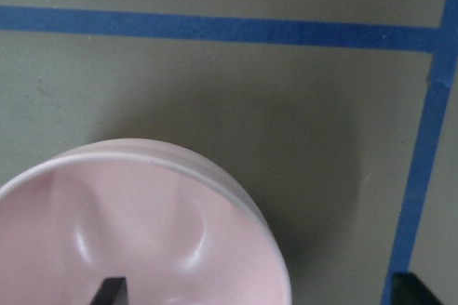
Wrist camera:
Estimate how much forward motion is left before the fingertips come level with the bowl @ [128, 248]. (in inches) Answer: about 1.9 in
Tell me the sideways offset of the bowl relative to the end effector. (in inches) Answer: 2.3 in to the left
